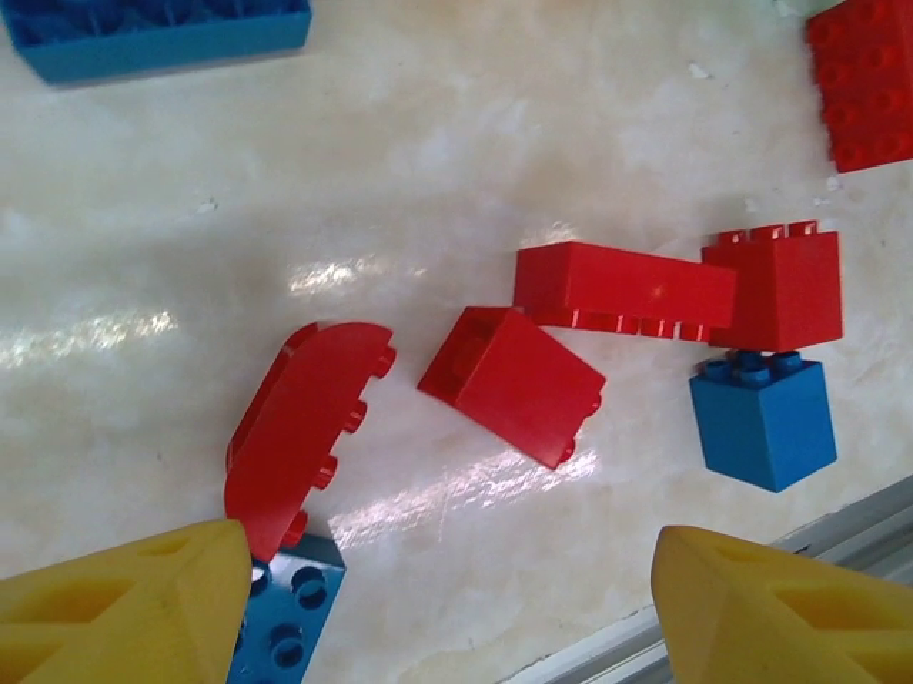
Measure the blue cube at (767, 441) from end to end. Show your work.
Physical size ≈ 4.9 cm
Opposite edges: (752, 353), (776, 492)
Size in pixels = √((776 − 752)² + (492 − 353)²) = 141 px
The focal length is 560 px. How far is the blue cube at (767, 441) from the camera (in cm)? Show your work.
Depth = focal length × physical size / size in pixels = 560 × 4.9 / 141 = 19.5 cm
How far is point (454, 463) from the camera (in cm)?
18.3
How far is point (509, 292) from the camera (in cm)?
18.5
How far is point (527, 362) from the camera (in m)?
0.154
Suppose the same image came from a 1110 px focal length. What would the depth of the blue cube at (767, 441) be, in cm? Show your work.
Depth = focal length × physical size / size in pixels = 1110 × 4.9 / 141 = 38.6 cm
